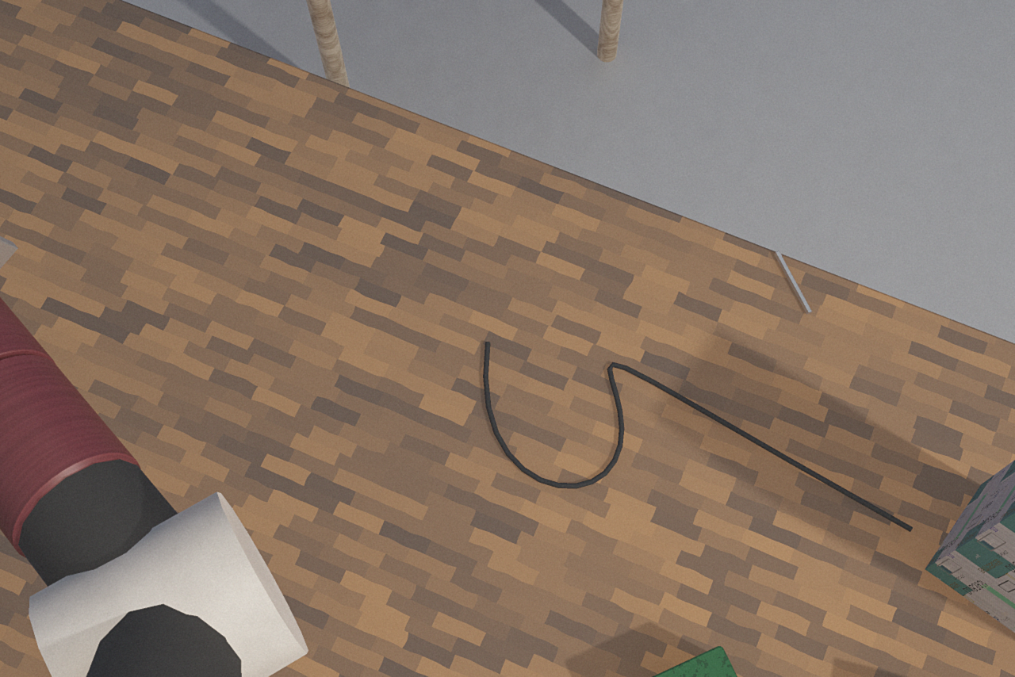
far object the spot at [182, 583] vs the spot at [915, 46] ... the spot at [915, 46]
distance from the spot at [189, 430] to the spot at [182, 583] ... 14 inches
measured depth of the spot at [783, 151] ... 71 inches
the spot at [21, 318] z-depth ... 35 inches
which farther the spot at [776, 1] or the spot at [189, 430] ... the spot at [776, 1]
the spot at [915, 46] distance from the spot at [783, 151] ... 10 inches
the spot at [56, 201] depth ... 36 inches
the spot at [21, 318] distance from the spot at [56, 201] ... 4 inches
